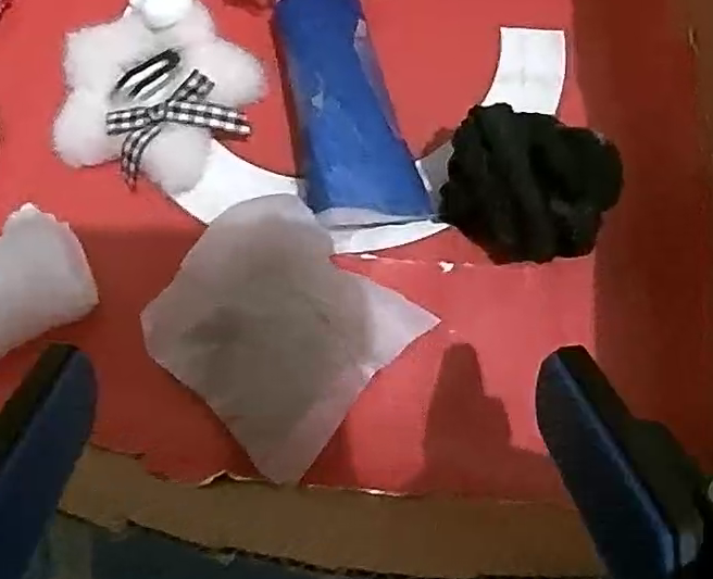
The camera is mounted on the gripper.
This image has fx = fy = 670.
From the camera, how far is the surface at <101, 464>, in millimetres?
140 millimetres
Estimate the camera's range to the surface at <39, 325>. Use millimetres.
157 millimetres
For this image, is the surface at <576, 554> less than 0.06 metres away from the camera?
No
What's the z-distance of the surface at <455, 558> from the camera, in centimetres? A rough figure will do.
12 centimetres
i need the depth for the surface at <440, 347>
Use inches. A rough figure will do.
6 inches
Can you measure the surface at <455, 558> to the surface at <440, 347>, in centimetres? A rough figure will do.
6 centimetres
